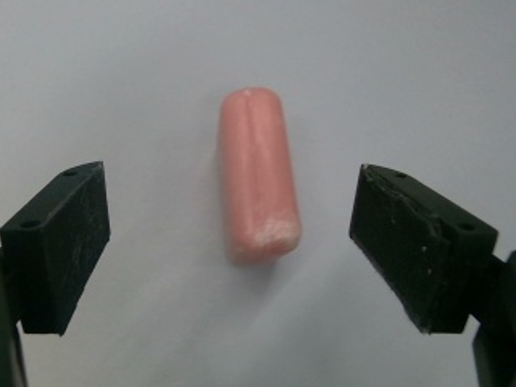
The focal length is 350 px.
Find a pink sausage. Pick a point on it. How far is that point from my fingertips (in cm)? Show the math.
Where the fingertips would meet: pixel (223, 178), depth: about 10.8 cm
Pink sausage: pixel (258, 191), depth: about 14.4 cm
Forward = object depth - fingertip depth = 14.4 - 10.8 = 3.6 cm
Right of the fingertips: about 1.6 cm
Down from the fingertips: about 0.4 cm
Total distance = sqrt(forward^2 + right^2 + down^2) = sqrt(3.6^2 + 1.6^2 + 0.4^2) = 4.0 cm
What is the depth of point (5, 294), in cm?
6.3
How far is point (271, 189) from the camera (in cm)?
14.4
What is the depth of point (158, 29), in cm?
23.8
